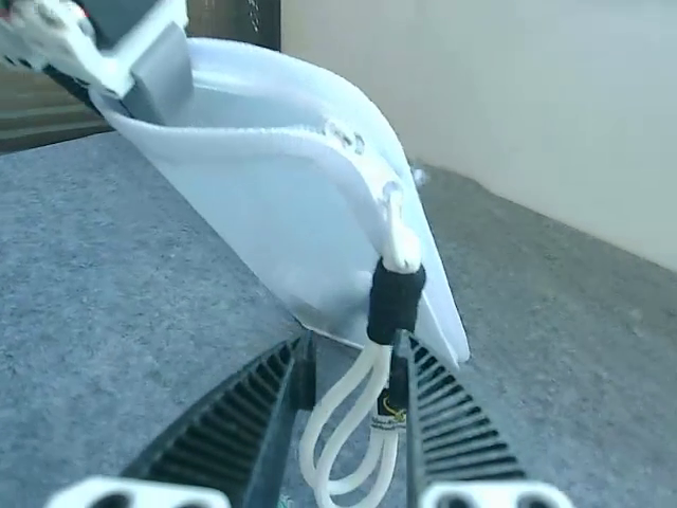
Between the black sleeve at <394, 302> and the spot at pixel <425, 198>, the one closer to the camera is the black sleeve at <394, 302>.
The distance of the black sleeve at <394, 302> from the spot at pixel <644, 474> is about 21.2cm.
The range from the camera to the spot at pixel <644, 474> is 25.7cm.
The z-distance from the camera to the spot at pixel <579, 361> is 32.6cm.
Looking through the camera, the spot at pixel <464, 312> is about 36.1cm away.
